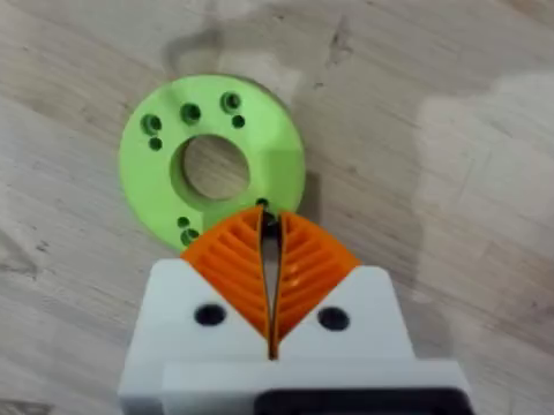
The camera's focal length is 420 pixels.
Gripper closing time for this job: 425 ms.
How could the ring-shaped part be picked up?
Pinch its rim between the fingers
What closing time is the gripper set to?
The gripper's closing time is set to 425 ms.
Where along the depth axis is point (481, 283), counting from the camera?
9.3 in.
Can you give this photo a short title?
Gripper above a green ring
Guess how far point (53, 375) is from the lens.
10.5 in.
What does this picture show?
A white gripper with orange ribbed fingers is over a lime-green ring with small holes, which lies on a wooden surface.
